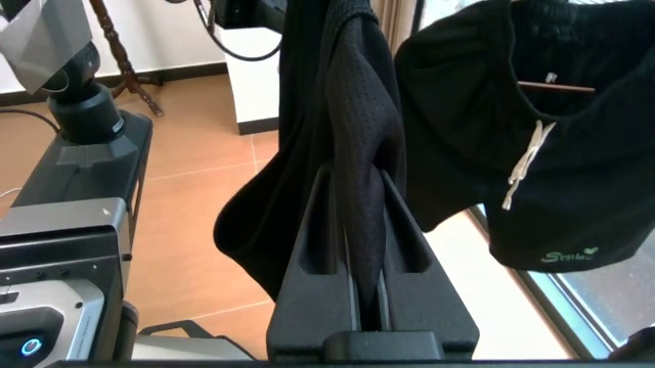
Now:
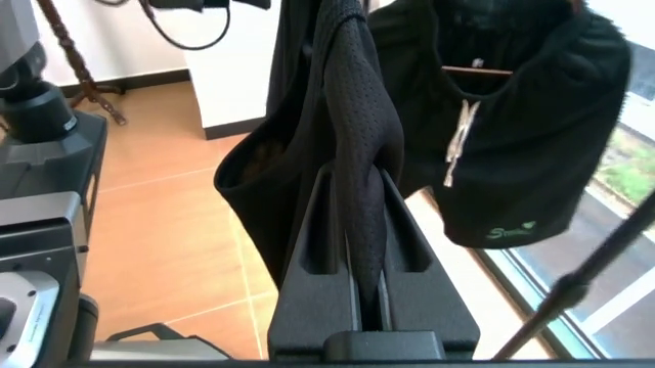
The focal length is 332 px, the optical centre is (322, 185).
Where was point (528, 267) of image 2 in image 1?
[575, 292]
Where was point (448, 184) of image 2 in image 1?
[507, 207]
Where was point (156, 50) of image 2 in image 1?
[195, 43]
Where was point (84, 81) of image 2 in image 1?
[126, 72]
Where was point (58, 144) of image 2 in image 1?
[106, 147]
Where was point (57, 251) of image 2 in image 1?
[103, 260]
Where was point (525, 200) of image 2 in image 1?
[590, 228]
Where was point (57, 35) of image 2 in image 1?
[103, 27]
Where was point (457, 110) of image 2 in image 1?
[530, 131]
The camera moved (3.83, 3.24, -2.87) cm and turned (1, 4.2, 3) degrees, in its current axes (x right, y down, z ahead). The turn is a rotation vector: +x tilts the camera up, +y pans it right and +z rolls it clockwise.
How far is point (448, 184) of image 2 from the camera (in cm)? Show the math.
In image 1: (507, 207)
Lens distortion: small
Without the rotation = (507, 207) rotated by (-1, -4.2, -3) degrees = (477, 203)
Shift in x = 477 - 448 = 29 px
Pixels from centre = 477 - 322 = 155 px
Depth = (focal length * move right - pixels from centre * move ahead) / shift = (332 * 3.83 - 155 * (-2.87)) / 29 = (1271.56 - (-444.85)) / 29 = 1716.41 / 29 = 59.2 cm
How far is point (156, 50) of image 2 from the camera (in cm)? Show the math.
In image 1: (195, 43)
Lens distortion: small
Without the rotation = (195, 43) rotated by (-1, -4.2, -3) degrees = (160, 53)
Shift in x = 160 - 156 = 4 px, too small to triangulate
Depth by eye ~ 221.9 cm
